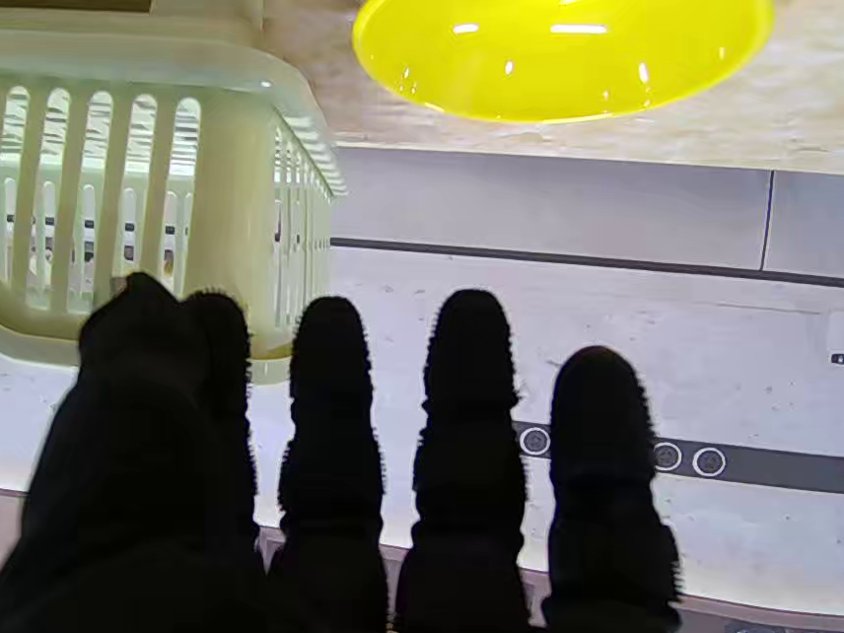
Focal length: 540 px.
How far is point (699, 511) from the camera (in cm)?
52.6
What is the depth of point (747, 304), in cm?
49.4
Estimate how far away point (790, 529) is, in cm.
51.9
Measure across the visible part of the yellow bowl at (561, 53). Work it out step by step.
True size ≈ 14.5 cm
Edges: (359, 61), (750, 61)
Size in pixels = 750 − 359 = 391 px
